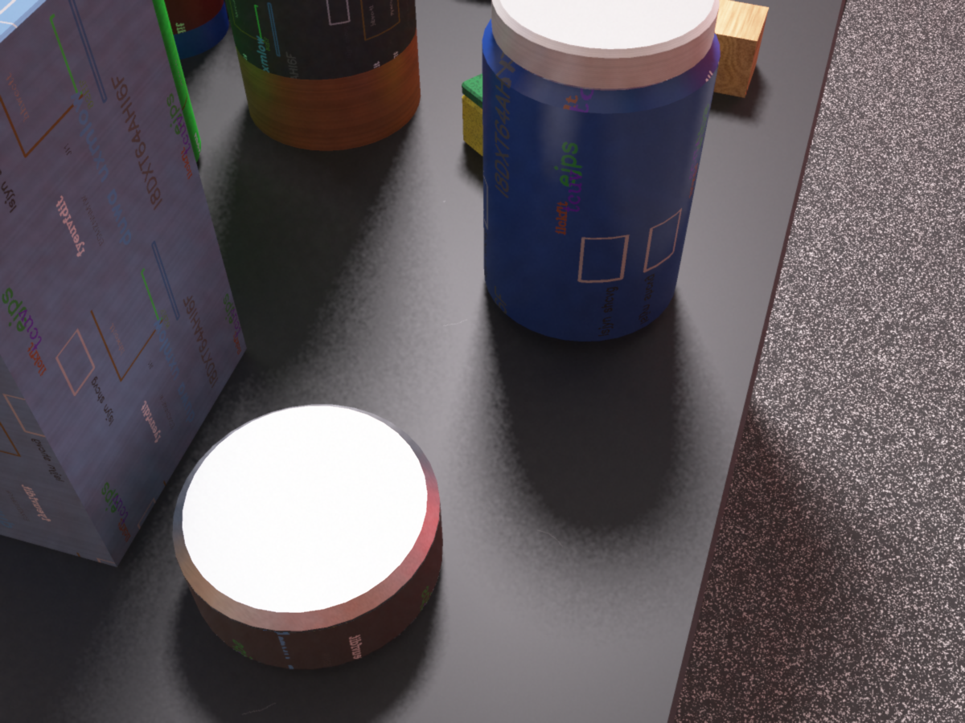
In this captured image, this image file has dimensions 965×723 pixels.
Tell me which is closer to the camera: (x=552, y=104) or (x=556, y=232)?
(x=552, y=104)

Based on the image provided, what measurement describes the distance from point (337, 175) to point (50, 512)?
219 mm

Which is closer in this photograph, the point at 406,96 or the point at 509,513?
the point at 509,513

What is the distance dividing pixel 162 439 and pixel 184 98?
180 mm

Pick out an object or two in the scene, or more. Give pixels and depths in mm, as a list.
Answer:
- jar (592, 157): 341 mm

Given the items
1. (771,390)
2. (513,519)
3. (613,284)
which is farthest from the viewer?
(771,390)

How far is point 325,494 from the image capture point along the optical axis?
328mm

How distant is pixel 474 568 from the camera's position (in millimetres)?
350

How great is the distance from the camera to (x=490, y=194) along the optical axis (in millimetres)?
387

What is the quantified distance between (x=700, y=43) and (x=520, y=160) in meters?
0.070

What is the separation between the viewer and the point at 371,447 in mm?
341

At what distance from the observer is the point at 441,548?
1.114 ft

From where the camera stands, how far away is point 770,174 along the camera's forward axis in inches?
19.12

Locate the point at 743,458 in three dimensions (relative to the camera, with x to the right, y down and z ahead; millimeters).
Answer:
(354, 132, 1398)

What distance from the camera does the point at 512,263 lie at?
15.53 inches

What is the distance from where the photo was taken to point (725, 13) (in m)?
0.518

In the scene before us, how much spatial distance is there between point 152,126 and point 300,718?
0.613 ft

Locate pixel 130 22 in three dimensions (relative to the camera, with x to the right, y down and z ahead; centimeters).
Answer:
(-10.0, -9.6, 29.2)
